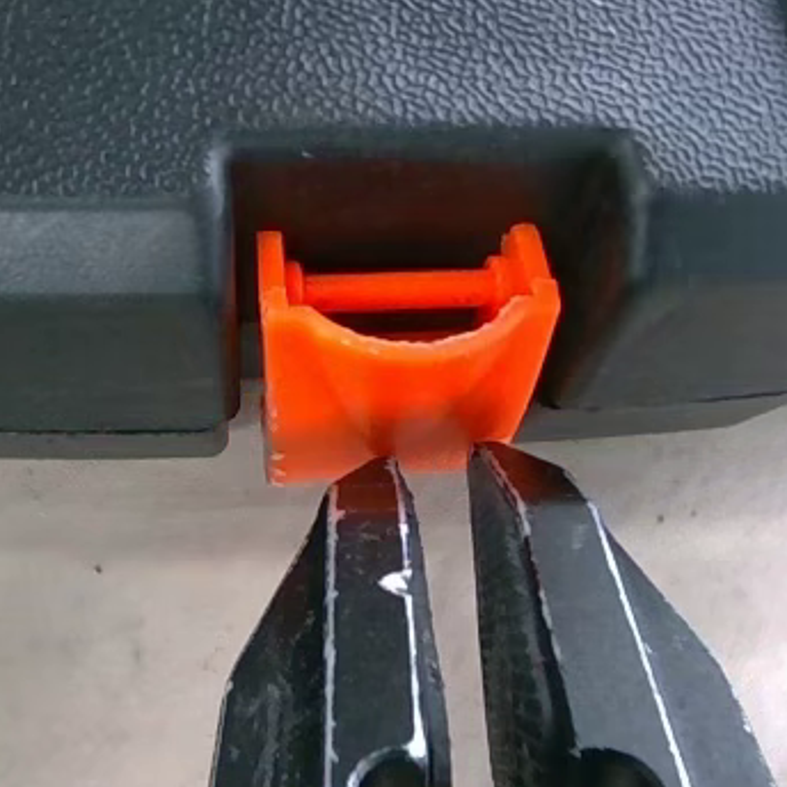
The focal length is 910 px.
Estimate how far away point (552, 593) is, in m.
0.069
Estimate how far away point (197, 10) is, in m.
0.077
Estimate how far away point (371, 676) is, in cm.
6.3
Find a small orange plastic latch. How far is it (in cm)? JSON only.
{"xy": [355, 399], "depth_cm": 8.4}
